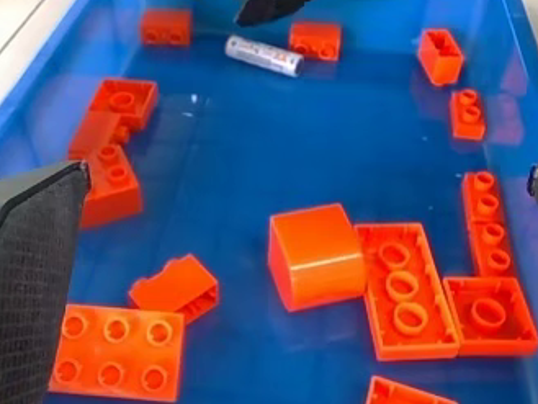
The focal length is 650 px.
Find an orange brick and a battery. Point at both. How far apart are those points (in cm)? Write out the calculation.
Orange brick: at (118, 352), depth: about 22.0 cm
Battery: at (260, 54), depth: about 36.5 cm
Difference across the image: about 13.2 cm
Depth difference = 36.5 - 22.0 = 14.5 cm
Total distance = sqrt(difference across the image^2 + depth difference^2) = sqrt(13.2^2 + 14.5^2) = 19.6 cm
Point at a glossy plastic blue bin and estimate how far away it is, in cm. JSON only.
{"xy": [242, 144], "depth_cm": 32.5}
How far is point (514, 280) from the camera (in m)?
0.25
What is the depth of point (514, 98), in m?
0.30
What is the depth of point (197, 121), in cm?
33.8
